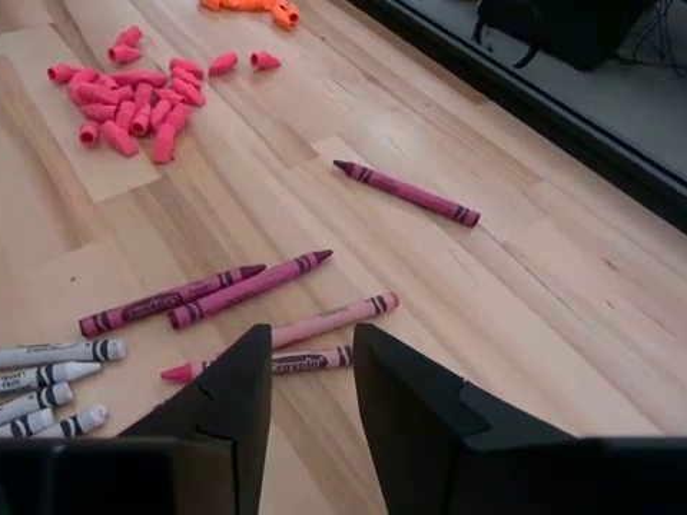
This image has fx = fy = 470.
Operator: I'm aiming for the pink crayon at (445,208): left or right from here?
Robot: right
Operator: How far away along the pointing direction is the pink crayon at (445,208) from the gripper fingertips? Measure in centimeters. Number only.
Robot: 17
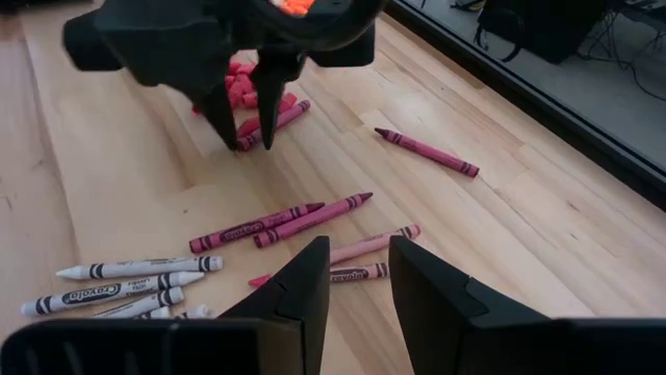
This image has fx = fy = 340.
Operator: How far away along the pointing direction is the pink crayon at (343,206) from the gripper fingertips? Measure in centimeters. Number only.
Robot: 12
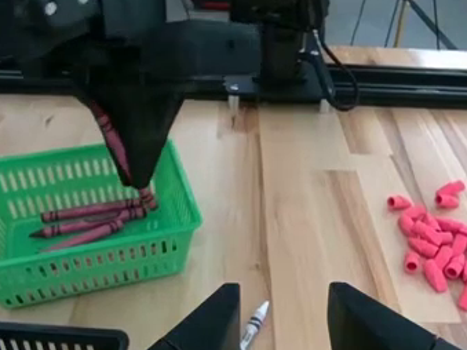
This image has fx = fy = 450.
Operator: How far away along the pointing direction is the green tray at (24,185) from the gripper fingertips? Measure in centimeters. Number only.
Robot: 24
